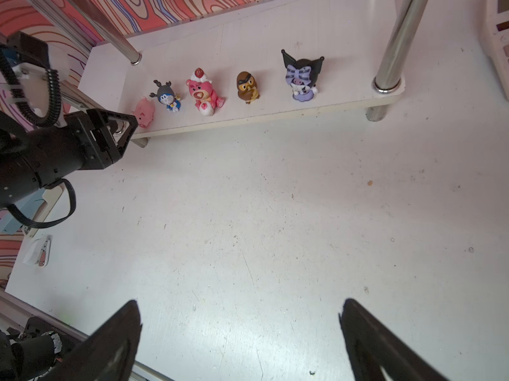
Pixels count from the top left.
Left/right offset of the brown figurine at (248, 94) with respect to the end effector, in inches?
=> 0.4 in to the right
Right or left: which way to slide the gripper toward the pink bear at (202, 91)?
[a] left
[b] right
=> a
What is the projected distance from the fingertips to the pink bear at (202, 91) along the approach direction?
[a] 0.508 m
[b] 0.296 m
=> b
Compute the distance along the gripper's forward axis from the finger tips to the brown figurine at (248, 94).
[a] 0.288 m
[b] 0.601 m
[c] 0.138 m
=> a
